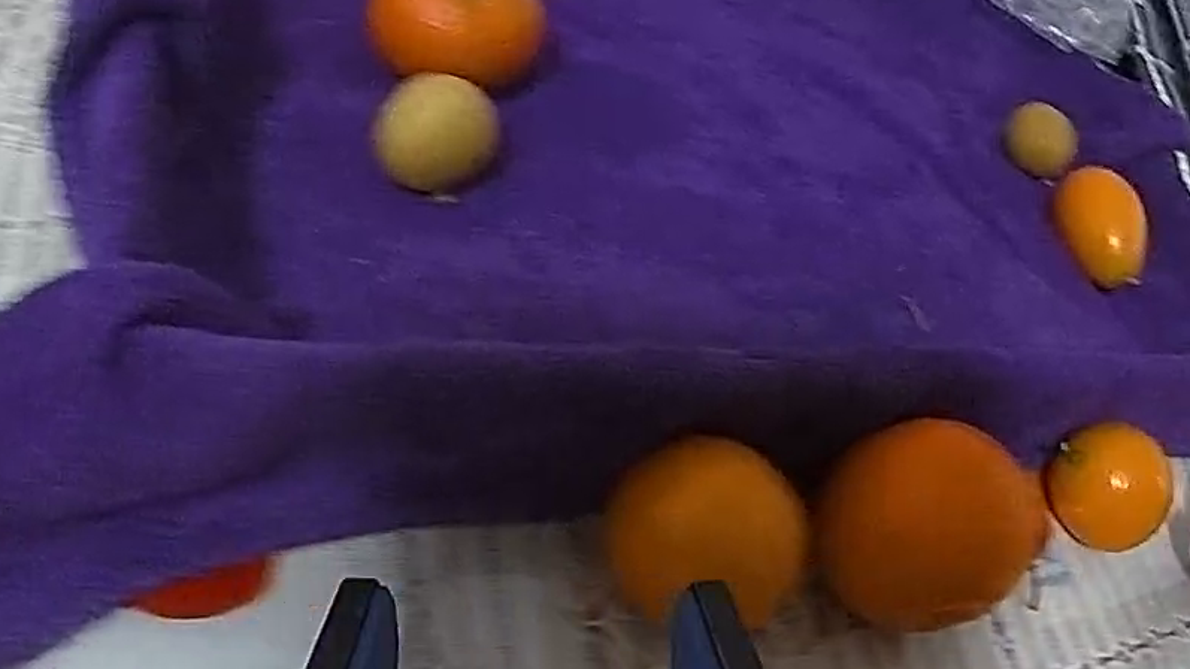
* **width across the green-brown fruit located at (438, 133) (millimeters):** 26
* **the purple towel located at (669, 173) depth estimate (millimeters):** 222
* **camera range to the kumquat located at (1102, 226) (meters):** 0.25
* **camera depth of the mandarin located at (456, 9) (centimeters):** 20
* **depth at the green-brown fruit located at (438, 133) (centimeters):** 18
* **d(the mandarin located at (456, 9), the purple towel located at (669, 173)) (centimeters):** 7
